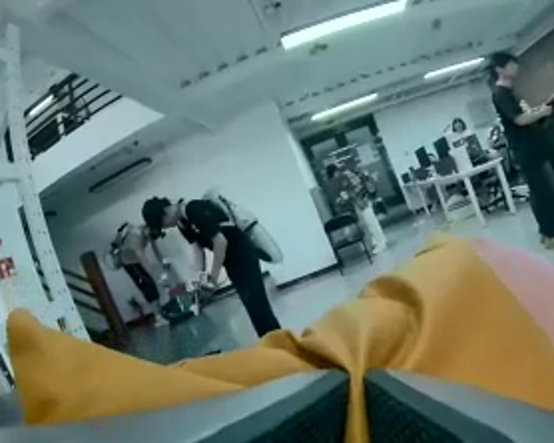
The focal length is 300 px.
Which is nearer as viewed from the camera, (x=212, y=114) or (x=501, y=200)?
(x=501, y=200)

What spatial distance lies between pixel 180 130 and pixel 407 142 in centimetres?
349.3

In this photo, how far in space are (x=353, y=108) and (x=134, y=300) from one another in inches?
185.76

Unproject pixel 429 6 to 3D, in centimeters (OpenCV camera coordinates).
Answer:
(167.5, -261.9, 284.2)

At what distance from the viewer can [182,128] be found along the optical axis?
14.520 ft

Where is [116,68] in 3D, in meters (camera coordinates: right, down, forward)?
(-1.503, -1.334, 2.557)

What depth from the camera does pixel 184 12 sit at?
2.309 metres

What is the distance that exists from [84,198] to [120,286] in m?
1.565

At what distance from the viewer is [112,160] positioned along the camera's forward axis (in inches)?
177.91

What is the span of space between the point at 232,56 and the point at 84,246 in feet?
12.841

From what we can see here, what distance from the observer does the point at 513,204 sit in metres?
3.012

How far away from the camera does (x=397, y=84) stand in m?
4.434

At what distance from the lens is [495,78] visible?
5.946ft

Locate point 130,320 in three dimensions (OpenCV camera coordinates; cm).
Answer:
(-240.0, 155.0, 478.8)

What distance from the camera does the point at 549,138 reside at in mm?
1644

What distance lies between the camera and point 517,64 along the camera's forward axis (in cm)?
172.1

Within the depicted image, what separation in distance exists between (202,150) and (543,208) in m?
4.495

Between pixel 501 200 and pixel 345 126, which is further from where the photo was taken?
pixel 345 126

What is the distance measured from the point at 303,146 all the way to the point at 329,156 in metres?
0.462

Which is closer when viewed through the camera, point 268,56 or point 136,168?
point 268,56

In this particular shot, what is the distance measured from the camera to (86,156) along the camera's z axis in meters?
3.873
